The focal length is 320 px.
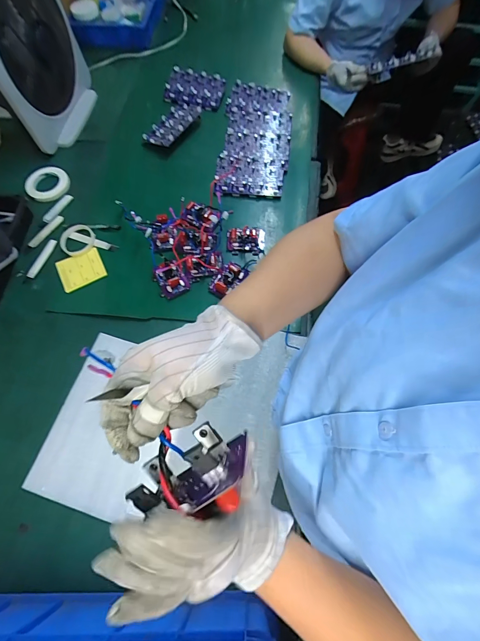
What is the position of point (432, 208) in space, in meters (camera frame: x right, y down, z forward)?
(0.136, -0.079, 0.228)

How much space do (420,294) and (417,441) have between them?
99 mm

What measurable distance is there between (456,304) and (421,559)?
0.520 feet

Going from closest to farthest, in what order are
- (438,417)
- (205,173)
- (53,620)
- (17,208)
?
(438,417), (53,620), (17,208), (205,173)

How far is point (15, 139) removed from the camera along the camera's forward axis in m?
1.073

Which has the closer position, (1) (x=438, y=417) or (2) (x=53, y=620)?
(1) (x=438, y=417)

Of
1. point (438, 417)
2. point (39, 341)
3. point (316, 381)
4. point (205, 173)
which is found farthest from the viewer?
point (205, 173)

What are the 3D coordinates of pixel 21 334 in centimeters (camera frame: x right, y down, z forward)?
(-53.0, 3.3, 77.9)

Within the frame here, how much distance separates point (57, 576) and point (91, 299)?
0.560 metres

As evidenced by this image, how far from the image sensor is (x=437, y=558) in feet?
0.621

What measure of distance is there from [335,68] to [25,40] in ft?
2.889

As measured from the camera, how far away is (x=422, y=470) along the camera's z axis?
20.0cm

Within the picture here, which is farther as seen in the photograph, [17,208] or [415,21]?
[415,21]

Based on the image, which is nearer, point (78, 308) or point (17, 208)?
point (78, 308)

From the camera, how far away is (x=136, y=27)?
44.96 inches

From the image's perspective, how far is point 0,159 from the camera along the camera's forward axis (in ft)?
3.737

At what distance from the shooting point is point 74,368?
743mm

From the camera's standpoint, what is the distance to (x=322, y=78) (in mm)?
1151

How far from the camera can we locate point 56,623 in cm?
47.6

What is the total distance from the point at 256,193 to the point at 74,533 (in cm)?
89.4

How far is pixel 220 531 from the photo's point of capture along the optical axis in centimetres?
22.1

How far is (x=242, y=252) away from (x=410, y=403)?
67.1 cm

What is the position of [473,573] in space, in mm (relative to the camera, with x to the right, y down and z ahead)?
(126, 137, 174)
